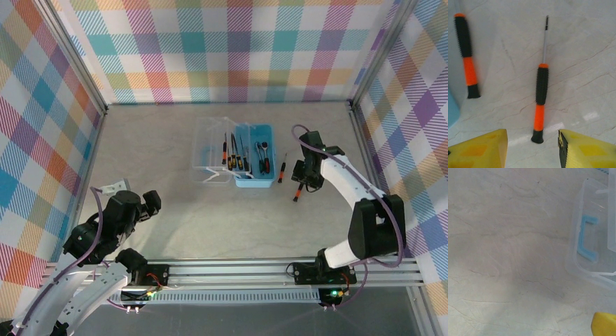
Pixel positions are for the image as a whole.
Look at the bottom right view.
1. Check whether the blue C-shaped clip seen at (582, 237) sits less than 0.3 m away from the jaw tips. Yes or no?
no
